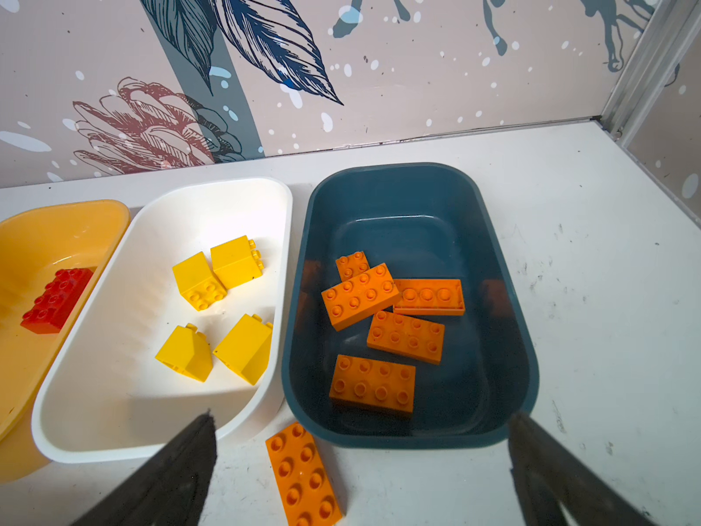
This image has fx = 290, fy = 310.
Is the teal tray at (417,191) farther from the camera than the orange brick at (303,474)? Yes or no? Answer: yes
